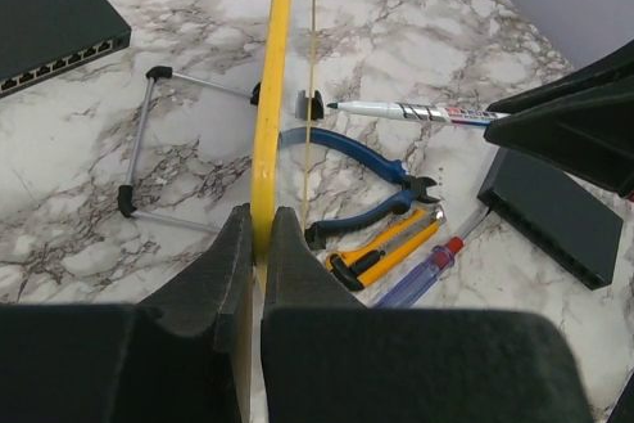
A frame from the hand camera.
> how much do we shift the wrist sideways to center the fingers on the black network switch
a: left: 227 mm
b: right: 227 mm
a
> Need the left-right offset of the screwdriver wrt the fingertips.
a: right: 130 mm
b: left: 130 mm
a
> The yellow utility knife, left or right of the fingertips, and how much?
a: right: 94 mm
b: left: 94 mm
a
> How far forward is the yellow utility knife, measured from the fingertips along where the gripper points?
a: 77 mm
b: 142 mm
b
